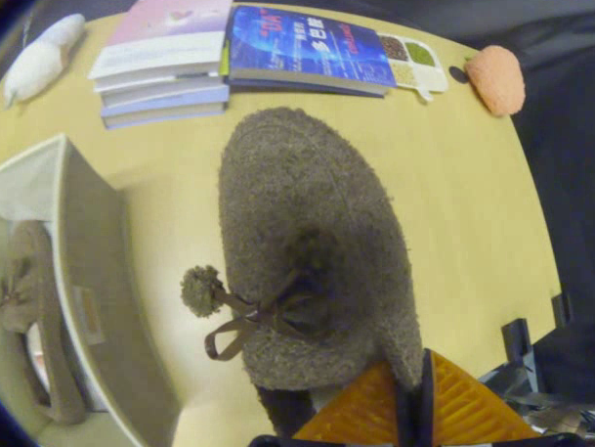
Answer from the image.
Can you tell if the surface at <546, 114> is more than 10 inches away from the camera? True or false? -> true
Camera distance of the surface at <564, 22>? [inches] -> 20.2 inches
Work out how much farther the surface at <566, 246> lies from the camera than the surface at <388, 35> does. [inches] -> 13.3 inches
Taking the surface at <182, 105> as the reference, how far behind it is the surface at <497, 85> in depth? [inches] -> 6.0 inches
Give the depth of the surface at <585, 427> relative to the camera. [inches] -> 25.8 inches
